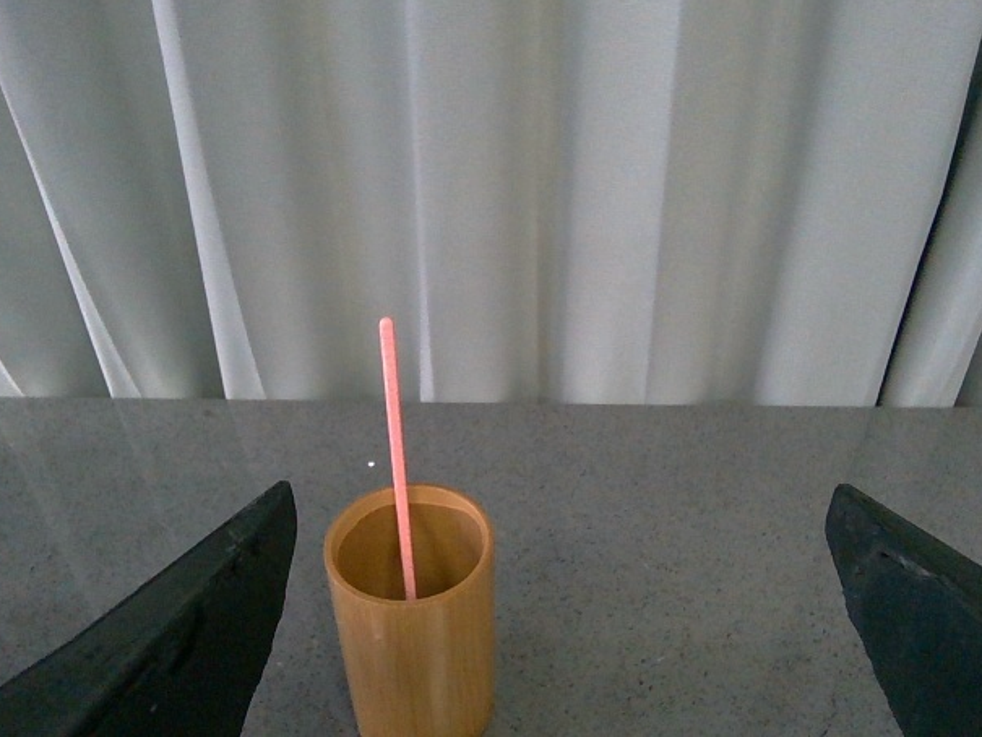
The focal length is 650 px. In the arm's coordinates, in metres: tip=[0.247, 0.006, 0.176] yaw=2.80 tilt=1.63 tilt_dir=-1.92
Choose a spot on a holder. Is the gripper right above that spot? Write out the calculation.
Holder: at (411, 648)
Going straight down, the gripper lands: below the image
Offset right in the image ≈ -0.051 m
Offset up in the image ≈ 0.122 m
Image right, in the arm's axes = (cos(yaw), sin(yaw)) = (cos(2.80), sin(2.80)) = (-0.942, 0.335)
Image up, in the arm's axes = (-sin(yaw), cos(yaw)) = (-0.335, -0.942)
Move = offset right × image right + offset up × image up = -0.051 × (-0.942, 0.335) + 0.122 × (-0.335, -0.942) = (0.007, -0.132) m
New position = tip + move = (0.247, 0.006) + (0.007, -0.132) = (0.254, -0.126) m
Length of the move = √(0.007² + (-0.132)²) = 0.132 m
Lined up (within 0.02 m)? 0.132 ≥ 0.02, so no
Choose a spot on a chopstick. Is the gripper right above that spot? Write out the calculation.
Chopstick: at (395, 447)
Going straight down, the gripper lands: below the image
Offset right in the image ≈ -0.063 m
Offset up in the image ≈ 0.197 m
Image right, in the arm's axes = (cos(yaw), sin(yaw)) = (cos(2.80), sin(2.80)) = (-0.942, 0.335)
Image up, in the arm's axes = (-sin(yaw), cos(yaw)) = (-0.335, -0.942)
Move = offset right × image right + offset up × image up = -0.063 × (-0.942, 0.335) + 0.197 × (-0.335, -0.942) = (-0.007, -0.207) m
New position = tip + move = (0.247, 0.006) + (-0.007, -0.207) = (0.240, -0.201) m
Length of the move = √((-0.007)² + (-0.207)²) = 0.207 m
Lined up (within 0.02 m)? 0.207 ≥ 0.02, so no
